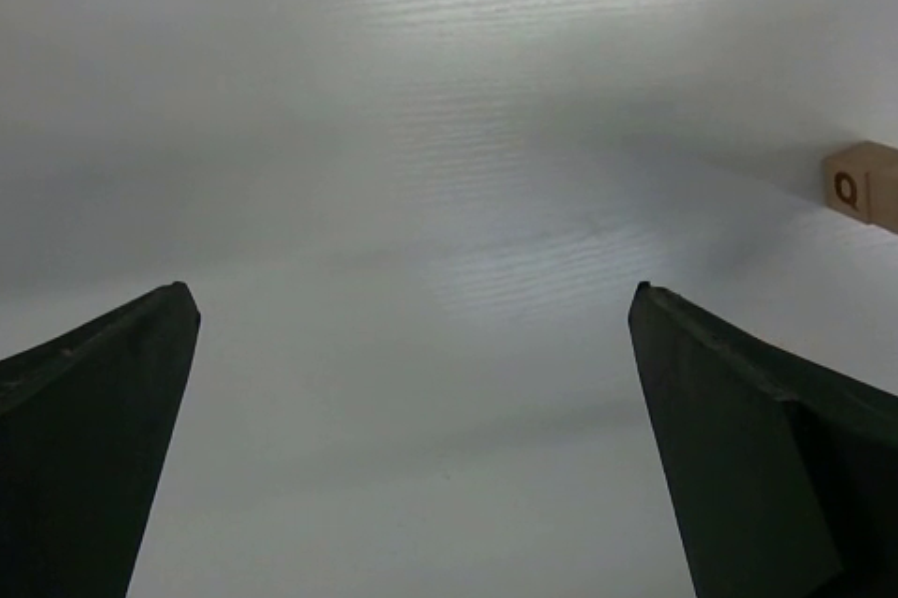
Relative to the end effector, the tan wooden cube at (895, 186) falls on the right.
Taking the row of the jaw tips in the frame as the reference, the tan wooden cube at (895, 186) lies above it.
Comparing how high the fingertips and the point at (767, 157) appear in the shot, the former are lower.
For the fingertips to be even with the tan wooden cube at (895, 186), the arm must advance 14 cm.
